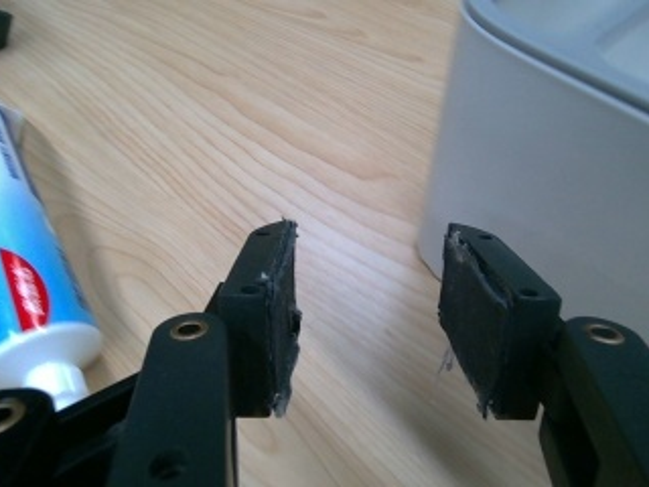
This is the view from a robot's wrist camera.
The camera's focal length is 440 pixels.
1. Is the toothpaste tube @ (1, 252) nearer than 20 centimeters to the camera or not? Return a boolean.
True
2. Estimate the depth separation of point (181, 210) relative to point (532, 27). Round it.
Roughly 11 centimeters
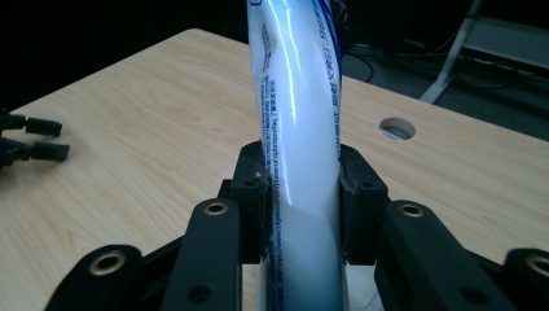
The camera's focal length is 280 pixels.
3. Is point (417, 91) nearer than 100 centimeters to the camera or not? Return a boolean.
False
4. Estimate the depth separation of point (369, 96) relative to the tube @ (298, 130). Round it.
Roughly 38 centimeters
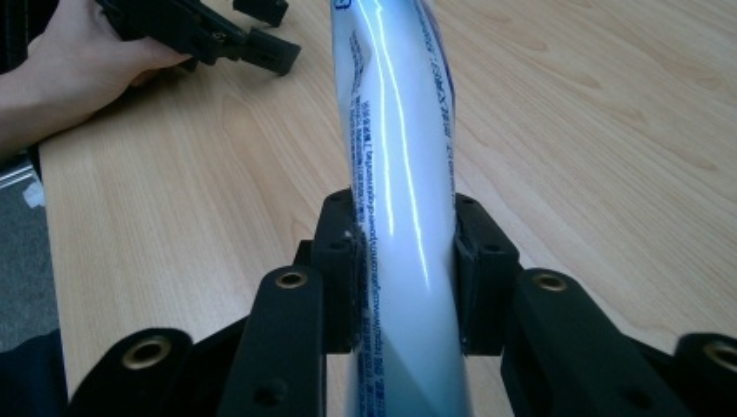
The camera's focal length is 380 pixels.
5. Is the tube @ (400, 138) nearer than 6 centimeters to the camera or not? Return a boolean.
False
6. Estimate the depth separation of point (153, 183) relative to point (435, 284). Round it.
Roughly 17 centimeters
